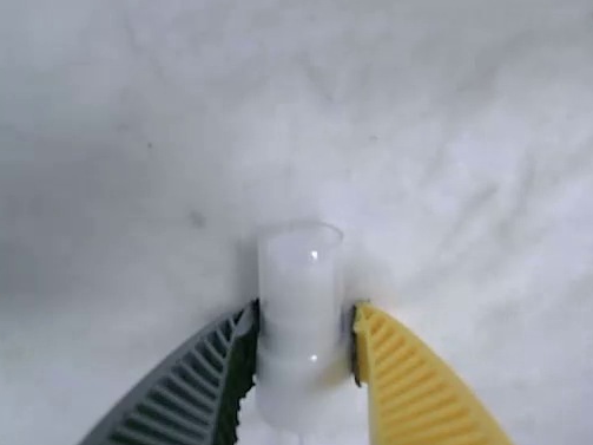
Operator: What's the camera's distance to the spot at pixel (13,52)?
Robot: Approximately 11.3 centimeters.
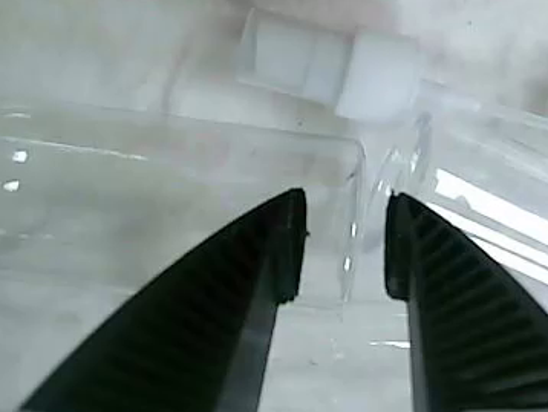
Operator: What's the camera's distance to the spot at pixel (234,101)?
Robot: Approximately 18.8 centimeters.
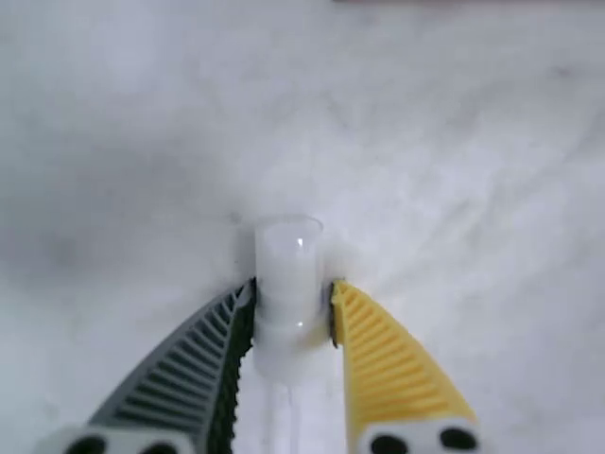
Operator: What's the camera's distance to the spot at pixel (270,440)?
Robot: Approximately 15.0 centimeters.
